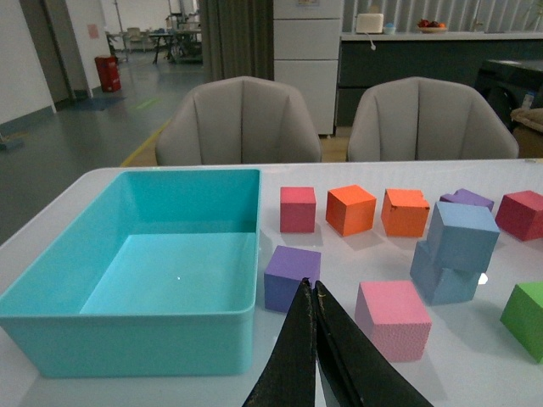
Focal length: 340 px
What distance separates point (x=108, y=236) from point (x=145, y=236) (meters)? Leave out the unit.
0.08
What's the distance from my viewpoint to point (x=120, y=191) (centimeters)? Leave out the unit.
55
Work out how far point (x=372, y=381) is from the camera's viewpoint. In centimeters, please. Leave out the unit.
6
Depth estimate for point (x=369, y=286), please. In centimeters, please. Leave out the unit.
38
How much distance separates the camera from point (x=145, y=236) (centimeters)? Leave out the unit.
58
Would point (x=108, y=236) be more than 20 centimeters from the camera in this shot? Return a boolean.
true
